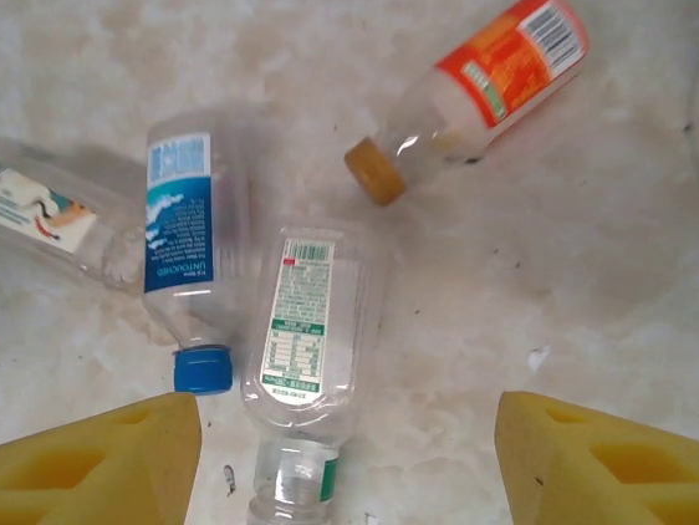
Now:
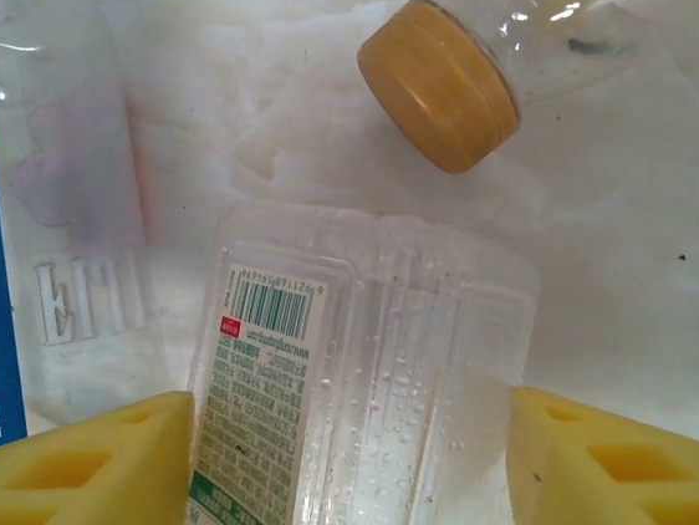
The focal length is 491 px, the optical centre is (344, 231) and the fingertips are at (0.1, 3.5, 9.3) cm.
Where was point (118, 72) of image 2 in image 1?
[246, 168]
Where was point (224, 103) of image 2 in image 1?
[290, 182]
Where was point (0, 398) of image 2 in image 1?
[206, 263]
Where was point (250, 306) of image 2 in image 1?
[299, 253]
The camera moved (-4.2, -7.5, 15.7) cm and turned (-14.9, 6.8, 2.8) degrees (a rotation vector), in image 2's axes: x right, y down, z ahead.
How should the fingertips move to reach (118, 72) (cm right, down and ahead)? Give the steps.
Match in image 1: (246, 168)
Lens distortion: small
With the camera's turn undone = (246, 168) rotated by (14.9, -6.8, -2.8) degrees = (167, 33)
Parallax in x = 167 − 118 = 49 px
Pixels from centre = 167 − 344 = -177 px
Depth = (focal length × move right − pixels from centre × move ahead) ÷ parallax = (491 × (-4.2) − (-177) × 15.7) ÷ 49 = (-2062.2 − (-2778.9)) ÷ 49 = 716.7 ÷ 49 = 14.6 cm
Right of the camera = (x − centre x) × depth ÷ focal length = (118 − 344) × 14.6 ÷ 491 = -6.7 cm
Down from the camera = (y − centre y) × depth ÷ focal length = (72 − 231) × 14.6 ÷ 491 = -4.7 cm
Offset = (right, down, depth) − fingertips = (-6.7, -4.7, 14.6) − (0.1, 3.5, 9.3) = (-6.8, -8.2, 5.3) cm
Between the fingers? no
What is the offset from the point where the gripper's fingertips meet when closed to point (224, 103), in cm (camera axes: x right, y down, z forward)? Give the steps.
Match in image 1: (290, 182)
Lens distortion: small
With the camera's turn undone = (290, 182) rotated by (14.9, -6.8, -2.8) degrees = (218, 48)
Parallax in y = 48 − 103 = -55 px
Pixels from centre = 48 − 231 = -183 px
Depth = (focal length × move down − pixels from centre × move ahead) ÷ parallax = (491 × (-7.5) − (-183) × 15.7) ÷ (-55) = (-3682.5 − (-2873.1)) ÷ (-55) = -809.4 ÷ (-55) = 14.7 cm
Right of the camera = (x − centre x) × depth ÷ focal length = (224 − 344) × 14.7 ÷ 491 = -3.6 cm
Down from the camera = (y − centre y) × depth ÷ focal length = (103 − 231) × 14.7 ÷ 491 = -3.8 cm
Offset = (right, down, depth) − fingertips = (-3.6, -3.8, 14.7) − (0.1, 3.5, 9.3) = (-3.7, -7.3, 5.4) cm
Between the fingers? no
